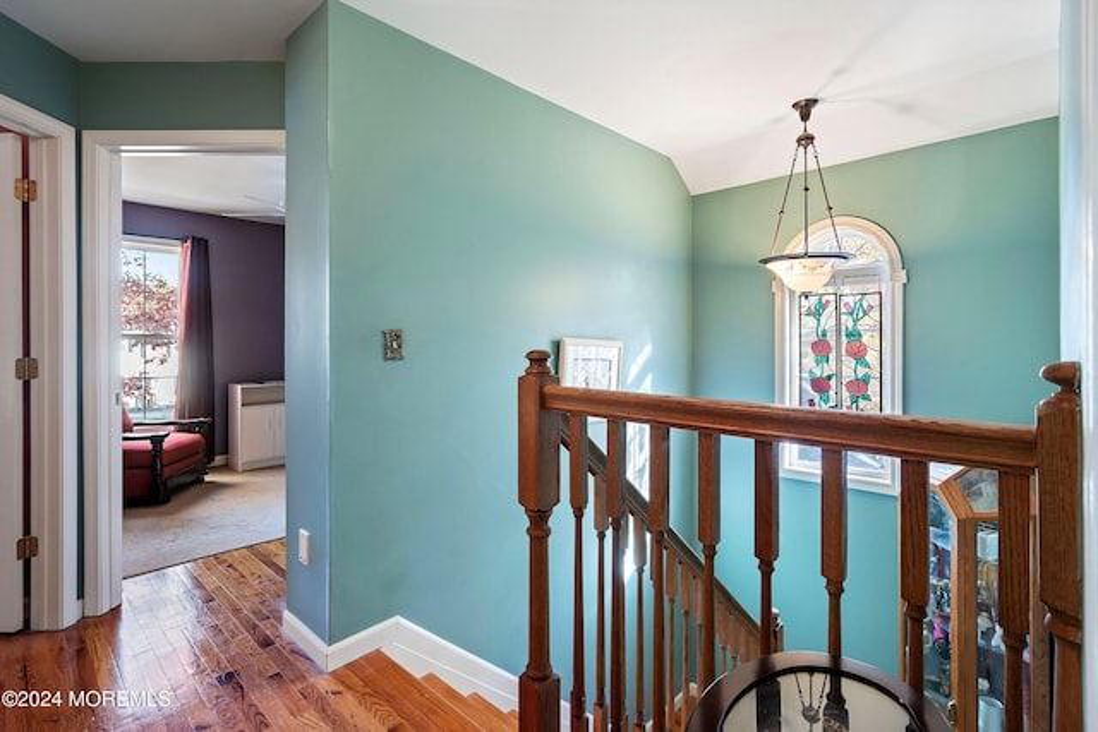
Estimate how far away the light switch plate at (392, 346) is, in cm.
219.5
